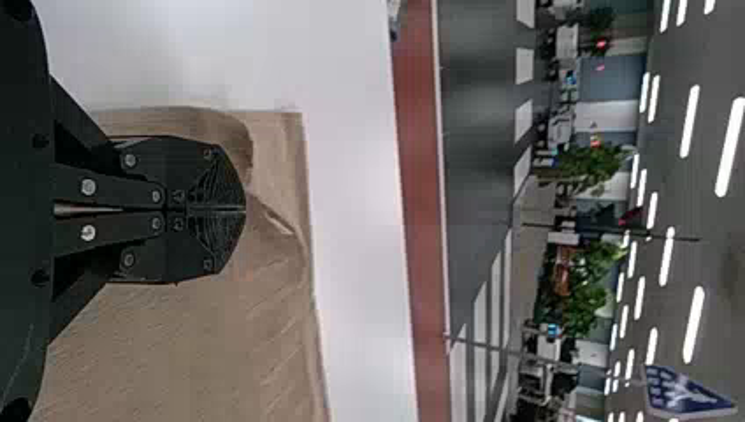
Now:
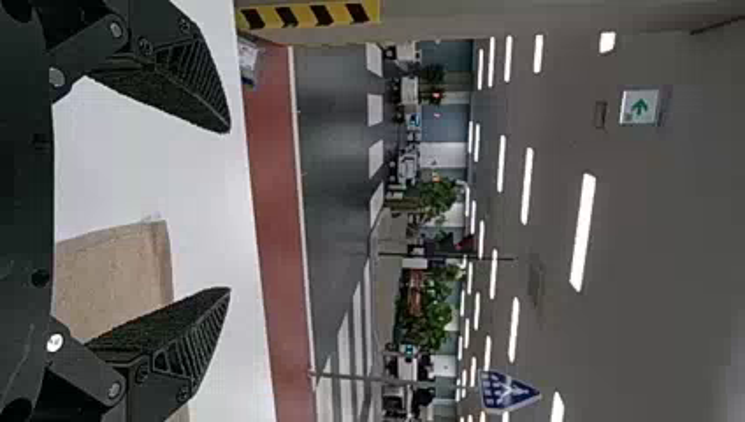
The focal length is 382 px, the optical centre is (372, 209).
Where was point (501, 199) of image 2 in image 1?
[685, 166]
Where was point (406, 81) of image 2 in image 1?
[563, 31]
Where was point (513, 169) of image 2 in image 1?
[709, 128]
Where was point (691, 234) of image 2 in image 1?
out of view
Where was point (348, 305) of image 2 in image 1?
[487, 276]
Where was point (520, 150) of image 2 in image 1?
[723, 103]
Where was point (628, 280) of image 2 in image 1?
out of view
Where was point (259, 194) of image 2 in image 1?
[399, 153]
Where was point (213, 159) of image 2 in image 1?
[353, 59]
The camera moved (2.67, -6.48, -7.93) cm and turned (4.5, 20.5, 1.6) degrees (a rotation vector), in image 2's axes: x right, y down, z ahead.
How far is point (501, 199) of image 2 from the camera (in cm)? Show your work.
Match in image 1: (685, 166)
Lens distortion: small
Corrected for the turn = (685, 166) rotated by (-4.5, -20.5, -1.6) degrees = (501, 196)
Shift in y = 196 - 199 = -3 px, too small to triangulate
Depth by eye: about 834.1 cm
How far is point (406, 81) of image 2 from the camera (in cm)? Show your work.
Match in image 1: (563, 31)
Lens distortion: small
Corrected for the turn = (563, 31) rotated by (-4.5, -20.5, -1.6) degrees = (406, 79)
Shift in y = 79 - 81 = -2 px, too small to triangulate
Depth by eye: about 1050.7 cm
